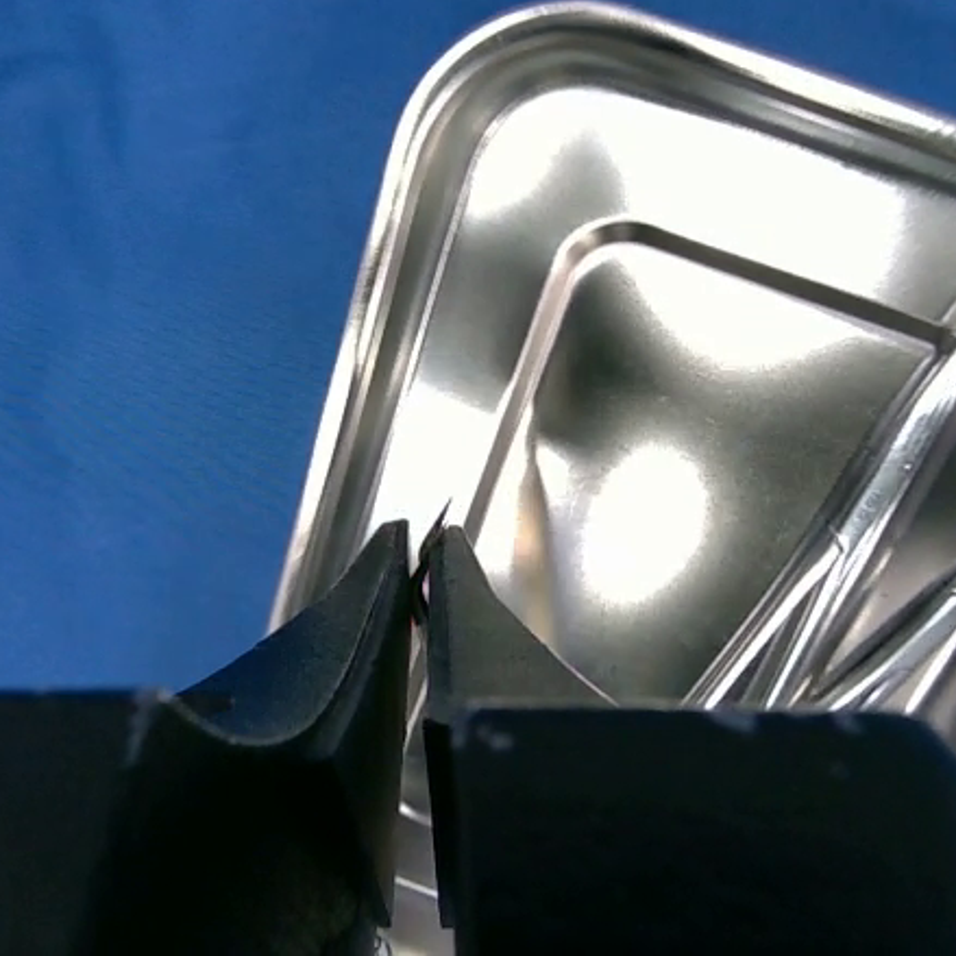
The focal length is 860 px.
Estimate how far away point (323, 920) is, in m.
0.07
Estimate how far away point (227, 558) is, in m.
0.22
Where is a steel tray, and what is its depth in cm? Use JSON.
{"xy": [667, 268], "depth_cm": 18.0}
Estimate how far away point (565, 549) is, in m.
0.21
